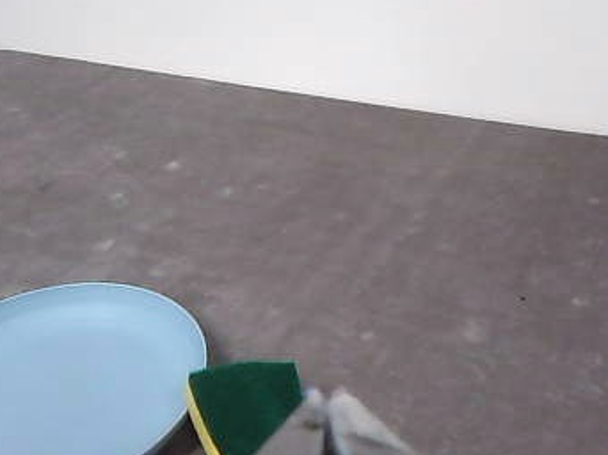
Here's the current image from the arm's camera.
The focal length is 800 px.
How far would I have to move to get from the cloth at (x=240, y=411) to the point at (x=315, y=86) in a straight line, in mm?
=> 522 millimetres
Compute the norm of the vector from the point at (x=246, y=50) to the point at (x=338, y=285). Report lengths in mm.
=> 399 millimetres
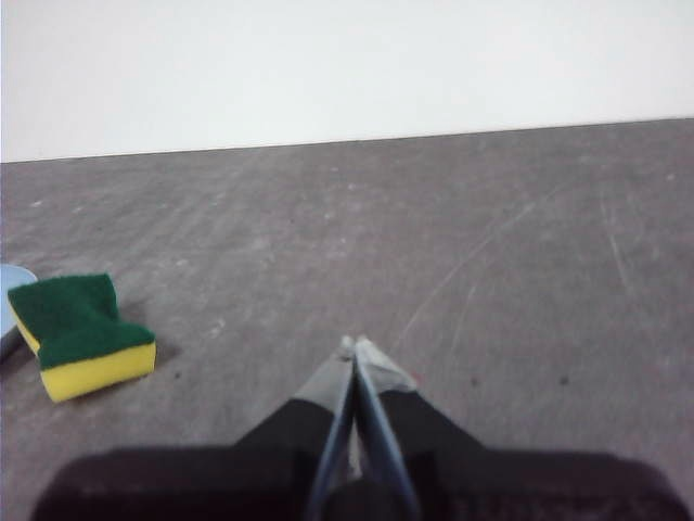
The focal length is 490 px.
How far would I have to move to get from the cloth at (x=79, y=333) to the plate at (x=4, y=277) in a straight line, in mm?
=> 174 millimetres
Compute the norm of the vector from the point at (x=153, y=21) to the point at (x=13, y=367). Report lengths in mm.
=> 545 millimetres
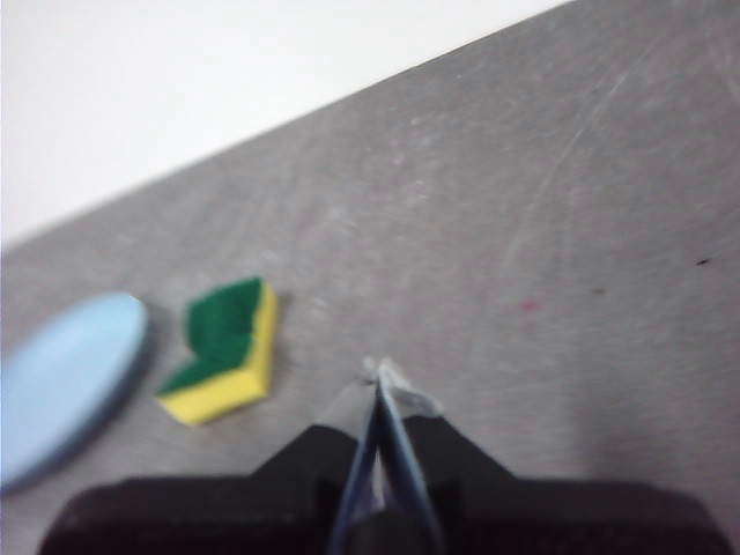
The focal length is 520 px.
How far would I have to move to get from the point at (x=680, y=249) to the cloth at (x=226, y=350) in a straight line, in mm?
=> 273 millimetres
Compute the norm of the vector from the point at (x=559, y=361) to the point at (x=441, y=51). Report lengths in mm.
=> 567 millimetres
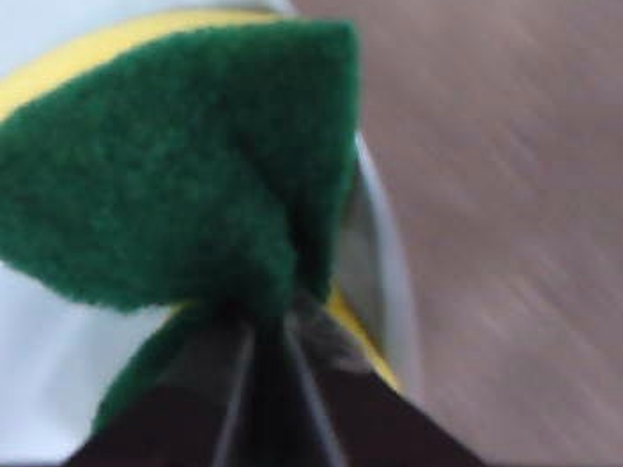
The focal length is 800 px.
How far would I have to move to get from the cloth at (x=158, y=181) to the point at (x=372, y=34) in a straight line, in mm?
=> 163 millimetres
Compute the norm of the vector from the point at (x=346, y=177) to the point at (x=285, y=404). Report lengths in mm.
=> 43 millimetres
